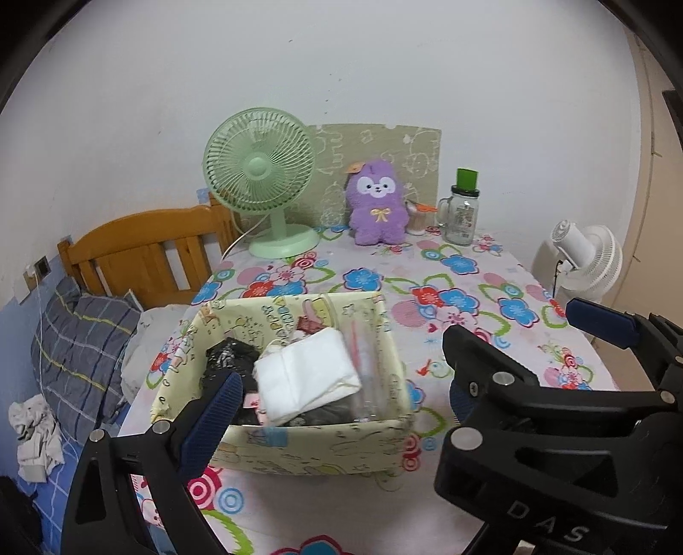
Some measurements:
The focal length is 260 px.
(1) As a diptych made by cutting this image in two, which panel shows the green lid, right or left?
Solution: right
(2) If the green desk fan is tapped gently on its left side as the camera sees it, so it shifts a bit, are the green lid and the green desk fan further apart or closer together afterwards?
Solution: closer together
